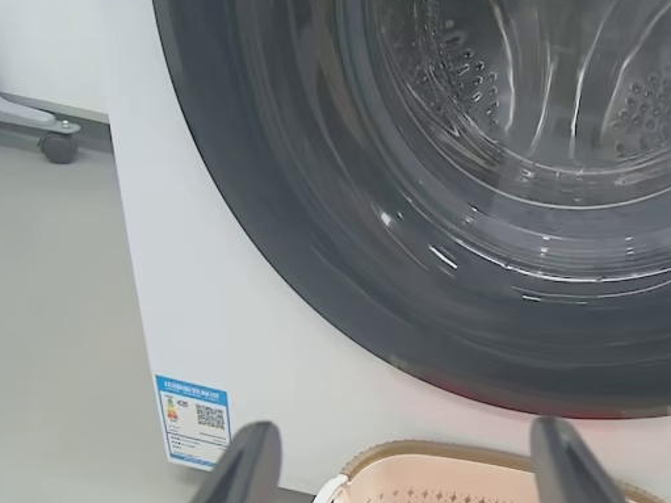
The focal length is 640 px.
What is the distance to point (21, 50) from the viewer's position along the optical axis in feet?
3.64

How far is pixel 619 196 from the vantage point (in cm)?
41.2

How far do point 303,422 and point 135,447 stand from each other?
0.16 m

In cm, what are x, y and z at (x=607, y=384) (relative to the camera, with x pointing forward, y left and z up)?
(39.8, -17.7, -8.5)

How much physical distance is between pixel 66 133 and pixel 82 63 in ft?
0.37

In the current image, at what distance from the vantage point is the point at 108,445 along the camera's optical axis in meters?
0.57

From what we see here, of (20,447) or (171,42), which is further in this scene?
(20,447)

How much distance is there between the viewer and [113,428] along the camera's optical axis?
59.1 centimetres

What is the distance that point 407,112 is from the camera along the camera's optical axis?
0.43 metres

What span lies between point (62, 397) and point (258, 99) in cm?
36.8

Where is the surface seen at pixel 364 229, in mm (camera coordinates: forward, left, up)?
(424, -19, 13)

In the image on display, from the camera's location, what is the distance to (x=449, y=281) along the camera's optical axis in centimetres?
41.9

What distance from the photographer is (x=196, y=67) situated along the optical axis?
0.40 meters

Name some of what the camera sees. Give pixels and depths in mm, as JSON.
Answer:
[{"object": "perforated drum", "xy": [461, 76], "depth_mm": 438}]

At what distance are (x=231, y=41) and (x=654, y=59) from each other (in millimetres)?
248

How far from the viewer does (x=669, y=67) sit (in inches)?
15.31
